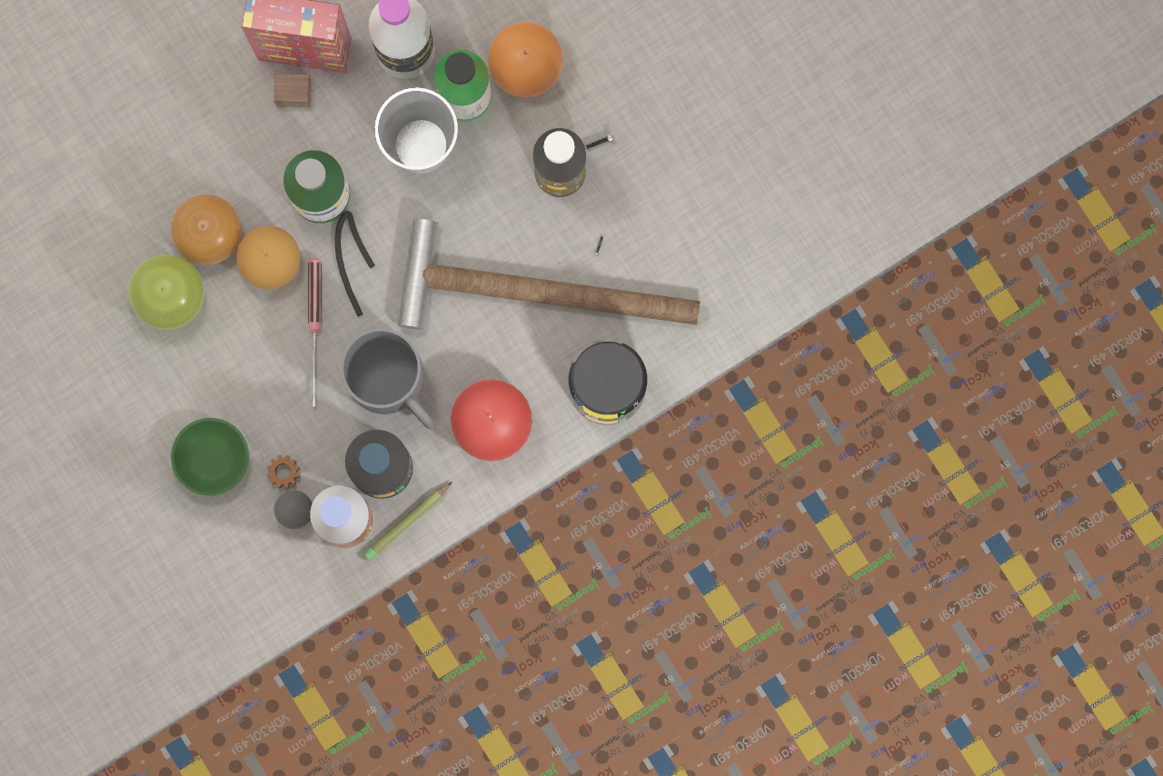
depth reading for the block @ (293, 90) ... 3.67m
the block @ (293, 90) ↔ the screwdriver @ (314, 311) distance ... 0.23m
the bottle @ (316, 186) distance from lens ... 3.55m
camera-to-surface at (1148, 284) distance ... 4.31m
